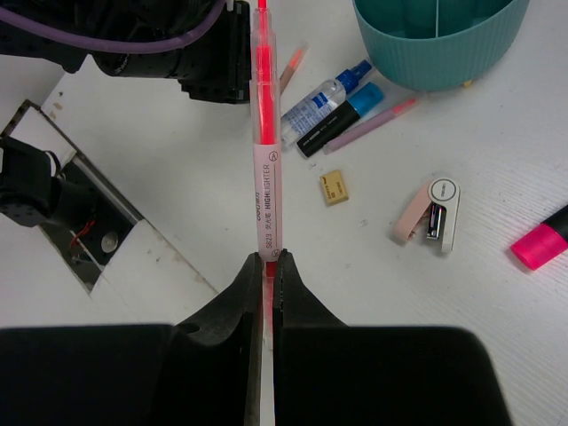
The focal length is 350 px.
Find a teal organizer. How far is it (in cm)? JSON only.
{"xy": [435, 40], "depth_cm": 27.4}
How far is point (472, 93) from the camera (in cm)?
34.8
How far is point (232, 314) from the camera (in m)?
0.083
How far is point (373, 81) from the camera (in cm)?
39.1
